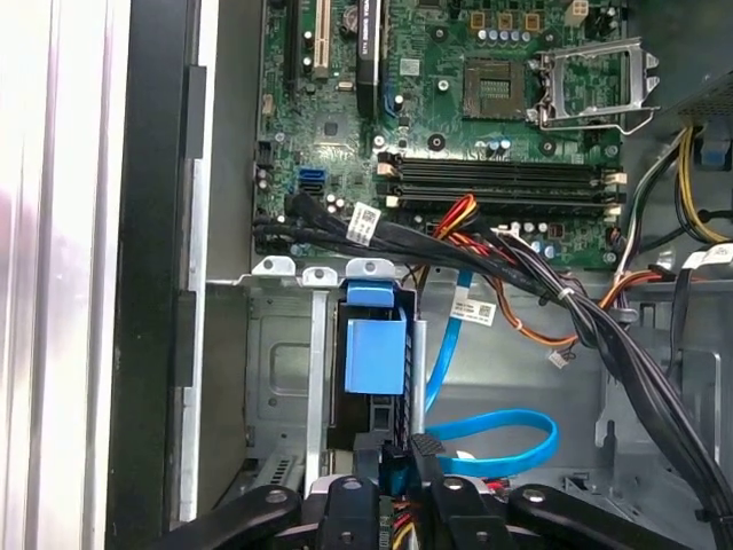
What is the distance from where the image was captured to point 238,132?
0.256 m

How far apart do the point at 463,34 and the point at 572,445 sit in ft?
0.958

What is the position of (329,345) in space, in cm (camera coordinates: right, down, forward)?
(-1.3, 2.4, 16.6)

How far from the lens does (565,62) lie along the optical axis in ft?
0.998

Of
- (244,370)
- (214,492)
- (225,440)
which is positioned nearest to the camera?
(214,492)

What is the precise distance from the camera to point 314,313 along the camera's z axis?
164mm

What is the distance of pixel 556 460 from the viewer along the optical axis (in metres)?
0.313

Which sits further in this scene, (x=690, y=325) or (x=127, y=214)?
(x=690, y=325)

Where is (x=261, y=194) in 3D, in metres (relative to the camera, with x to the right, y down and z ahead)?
(-0.067, -0.057, 0.300)

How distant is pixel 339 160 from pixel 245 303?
0.114 meters

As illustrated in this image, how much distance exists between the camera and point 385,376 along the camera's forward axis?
16.1 cm

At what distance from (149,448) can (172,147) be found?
97 mm

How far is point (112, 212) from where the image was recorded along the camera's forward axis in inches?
12.68

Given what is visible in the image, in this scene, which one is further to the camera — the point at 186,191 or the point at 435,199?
the point at 435,199

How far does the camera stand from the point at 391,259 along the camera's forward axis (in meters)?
0.241

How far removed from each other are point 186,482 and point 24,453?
253 mm

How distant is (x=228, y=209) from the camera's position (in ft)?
0.775

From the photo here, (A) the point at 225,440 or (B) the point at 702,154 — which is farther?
(B) the point at 702,154

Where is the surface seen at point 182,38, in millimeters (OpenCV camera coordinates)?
(-59, -78, 146)

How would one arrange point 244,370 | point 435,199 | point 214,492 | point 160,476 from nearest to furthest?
1. point 160,476
2. point 214,492
3. point 435,199
4. point 244,370

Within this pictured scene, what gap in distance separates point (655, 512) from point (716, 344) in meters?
0.115

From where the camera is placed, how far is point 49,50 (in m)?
0.323

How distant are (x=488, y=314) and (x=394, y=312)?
0.107 m
